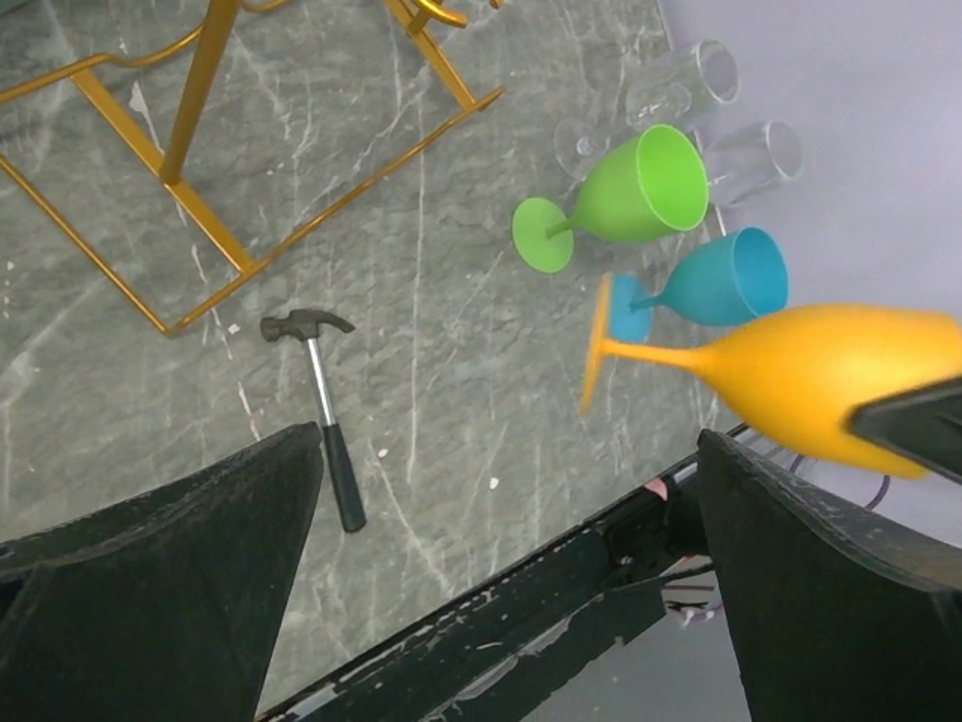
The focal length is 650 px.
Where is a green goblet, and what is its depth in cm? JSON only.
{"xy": [639, 194], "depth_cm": 48.2}
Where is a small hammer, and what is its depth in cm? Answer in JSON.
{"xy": [302, 324], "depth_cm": 46.6}
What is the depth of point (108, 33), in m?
0.427
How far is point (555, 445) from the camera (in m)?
0.611
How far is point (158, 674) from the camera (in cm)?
8.6
